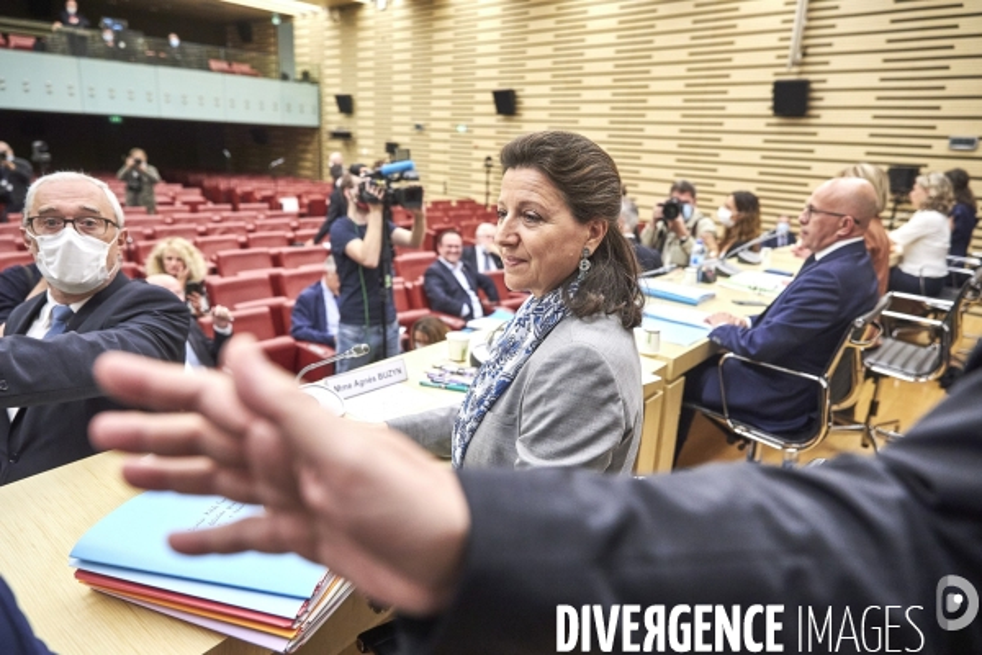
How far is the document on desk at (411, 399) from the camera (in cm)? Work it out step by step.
Opposite edges: (351, 418), (460, 392)
Real size across the line of sight ≈ 35.2 cm
Size in the image = √((460 − 351)² + (418 − 392)²) = 112 px
Focal length ≈ 590 px
Depth = focal length × real size / size in the image = 590 × 35.2 / 112 = 185.4 cm
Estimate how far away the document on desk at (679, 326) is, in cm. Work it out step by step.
Opposite edges: (645, 307), (707, 336)
Real size across the line of sight ≈ 35.4 cm
Size in the image = √((707 − 645)² + (336 − 307)²) = 68 px
Depth = focal length × real size / size in the image = 590 × 35.4 / 68 = 307.1 cm
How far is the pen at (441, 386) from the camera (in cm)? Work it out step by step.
Opposite edges: (419, 381), (468, 388)
Real size across the line of sight ≈ 16.7 cm
Size in the image = √((468 − 419)² + (388 − 381)²) = 49 px
Depth = focal length × real size / size in the image = 590 × 16.7 / 49 = 201.1 cm
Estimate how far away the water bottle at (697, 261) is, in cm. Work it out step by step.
Opposite edges: (700, 240), (695, 282)
Real size across the line of sight ≈ 32.2 cm
Size in the image = √((700 − 695)² + (282 − 240)²) = 42 px
Depth = focal length × real size / size in the image = 590 × 32.2 / 42 = 452.3 cm
